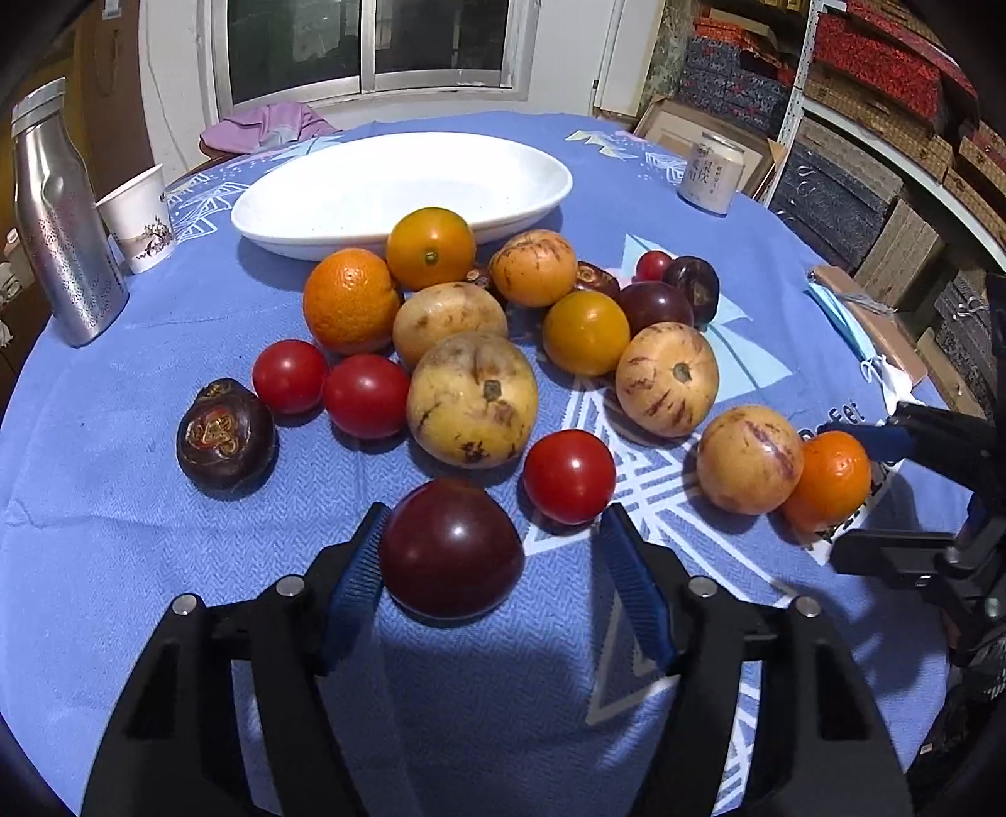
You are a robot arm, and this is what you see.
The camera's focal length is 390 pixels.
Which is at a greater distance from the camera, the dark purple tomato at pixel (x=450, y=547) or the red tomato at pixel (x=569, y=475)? red tomato
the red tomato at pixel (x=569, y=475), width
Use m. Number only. 0.031
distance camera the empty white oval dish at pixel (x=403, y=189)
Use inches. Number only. 10.8
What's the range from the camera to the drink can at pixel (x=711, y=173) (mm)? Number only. 312
